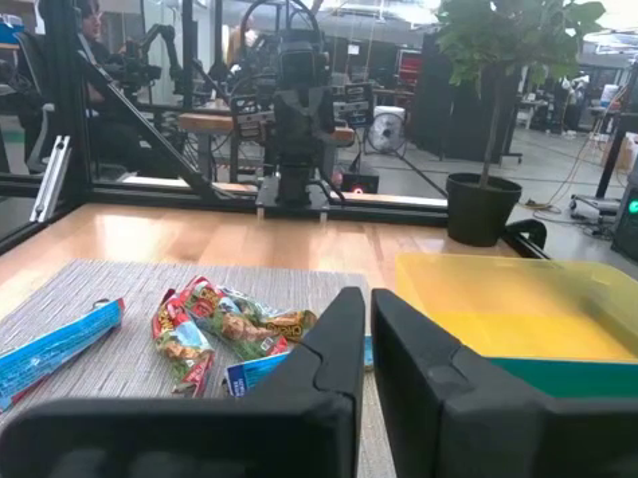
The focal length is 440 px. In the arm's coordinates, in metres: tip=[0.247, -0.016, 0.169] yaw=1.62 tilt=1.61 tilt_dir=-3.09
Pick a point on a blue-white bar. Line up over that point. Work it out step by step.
Blue-white bar: pixel (35, 356)
Spot straight below the gripper: below the image
Gap right in the image ≈ -0.215 m
Gap up in the image ≈ 0.178 m
Image right, in the arm's axes = (cos(yaw), sin(yaw)) = (cos(1.62), sin(1.62)) = (-0.049, 0.999)
Image up, in the arm's axes = (-sin(yaw), cos(yaw)) = (-0.999, -0.049)
Move = gap right × image right + gap up × image up = -0.215 × (-0.049, 0.999) + 0.178 × (-0.999, -0.049) = (-0.167, -0.224) m
New position = tip + move = (0.247, -0.016) + (-0.167, -0.224) = (0.080, -0.240) m
Distance to move = √((-0.167)² + (-0.224)²) = 0.279 m
Already lined up (within 0.02 m)? 0.279 ≥ 0.02, so no
